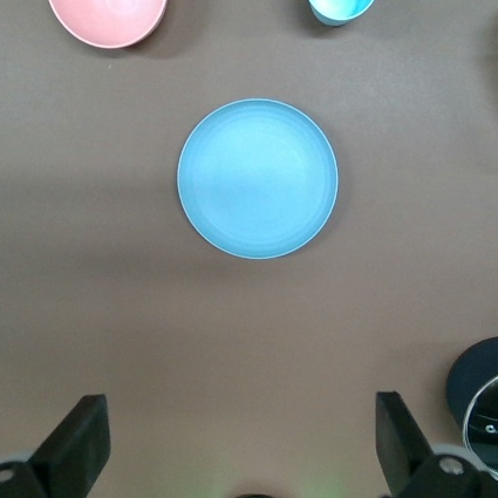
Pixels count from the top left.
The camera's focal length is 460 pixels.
1. What's the straight-line gap from fingertip to the blue plate at pixel 257,179? Round it. Say it as you would aloud.
Forty-four centimetres.
